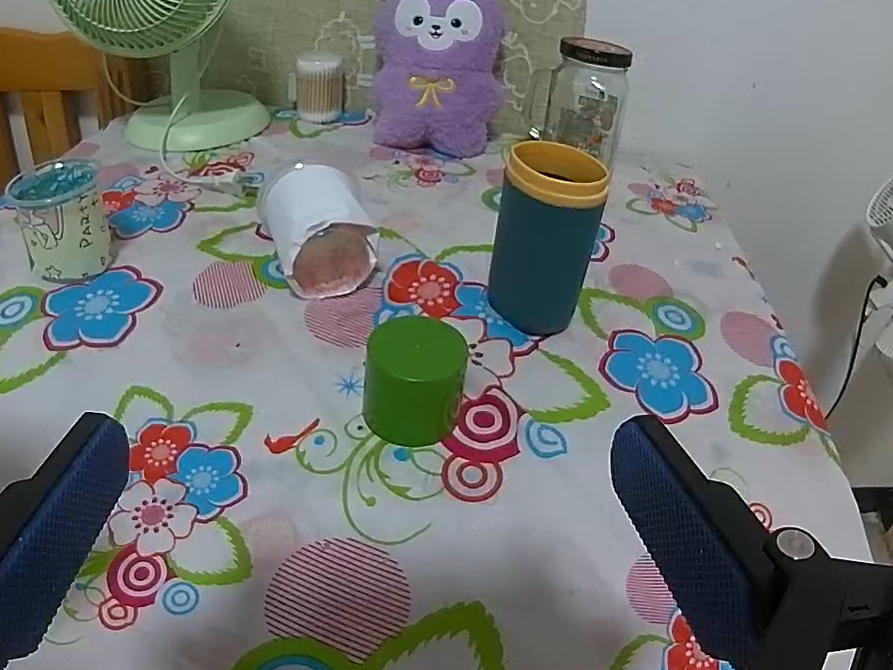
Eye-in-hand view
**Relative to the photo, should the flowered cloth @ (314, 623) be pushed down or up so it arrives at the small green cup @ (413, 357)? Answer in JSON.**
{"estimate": "up"}

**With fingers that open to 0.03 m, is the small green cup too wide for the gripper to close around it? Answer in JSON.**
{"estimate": true}

